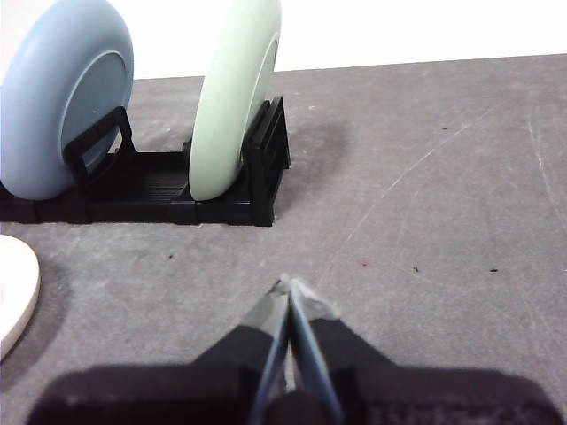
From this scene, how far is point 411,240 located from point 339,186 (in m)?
0.105

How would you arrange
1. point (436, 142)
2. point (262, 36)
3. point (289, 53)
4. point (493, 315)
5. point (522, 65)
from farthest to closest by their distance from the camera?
point (289, 53) > point (522, 65) > point (436, 142) > point (262, 36) > point (493, 315)

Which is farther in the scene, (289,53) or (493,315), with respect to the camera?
(289,53)

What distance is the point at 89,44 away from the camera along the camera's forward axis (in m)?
0.328

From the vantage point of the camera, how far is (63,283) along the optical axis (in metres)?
0.323

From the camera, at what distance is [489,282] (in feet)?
0.913

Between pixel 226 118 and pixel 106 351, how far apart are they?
0.574 feet

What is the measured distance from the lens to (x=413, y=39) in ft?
2.318

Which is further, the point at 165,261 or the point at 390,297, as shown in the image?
the point at 165,261

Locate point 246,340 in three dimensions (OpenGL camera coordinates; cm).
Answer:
(-1.0, -2.8, -8.8)

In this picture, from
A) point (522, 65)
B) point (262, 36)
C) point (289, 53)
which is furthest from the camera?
point (289, 53)

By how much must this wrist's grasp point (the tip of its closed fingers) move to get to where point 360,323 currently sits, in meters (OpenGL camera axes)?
(0.045, -0.048, -0.127)

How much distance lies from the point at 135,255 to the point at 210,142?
0.131m

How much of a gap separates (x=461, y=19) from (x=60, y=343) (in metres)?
0.729

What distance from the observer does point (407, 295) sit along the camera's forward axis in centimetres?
27.6

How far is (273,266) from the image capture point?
0.315 meters

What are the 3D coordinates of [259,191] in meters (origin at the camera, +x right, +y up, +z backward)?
(-0.027, 0.017, -0.342)

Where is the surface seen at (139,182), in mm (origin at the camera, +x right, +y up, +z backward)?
(-166, 31, -440)

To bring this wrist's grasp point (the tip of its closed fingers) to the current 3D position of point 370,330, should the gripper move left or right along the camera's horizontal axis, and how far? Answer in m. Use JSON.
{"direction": "right", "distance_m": 0.051}

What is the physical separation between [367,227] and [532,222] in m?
0.131

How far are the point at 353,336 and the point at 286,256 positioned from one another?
0.232 meters

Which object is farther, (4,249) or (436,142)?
(436,142)

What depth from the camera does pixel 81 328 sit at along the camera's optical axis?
0.282 m

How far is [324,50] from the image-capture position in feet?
2.425

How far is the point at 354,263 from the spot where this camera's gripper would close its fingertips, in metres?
0.182

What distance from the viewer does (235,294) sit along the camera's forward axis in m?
0.294

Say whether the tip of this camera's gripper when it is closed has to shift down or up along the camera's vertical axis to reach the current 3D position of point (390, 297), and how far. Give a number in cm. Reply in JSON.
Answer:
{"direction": "down", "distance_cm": 3.4}
